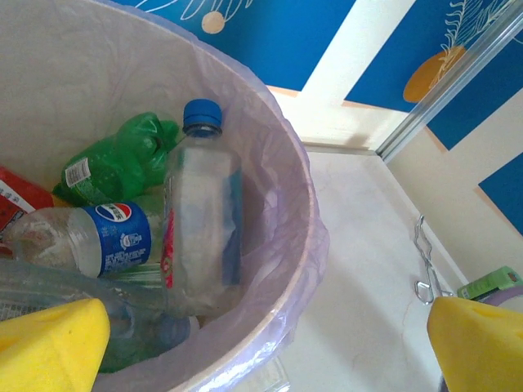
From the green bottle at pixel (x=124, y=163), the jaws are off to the right as seen in the photo.
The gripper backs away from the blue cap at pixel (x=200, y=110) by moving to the right.
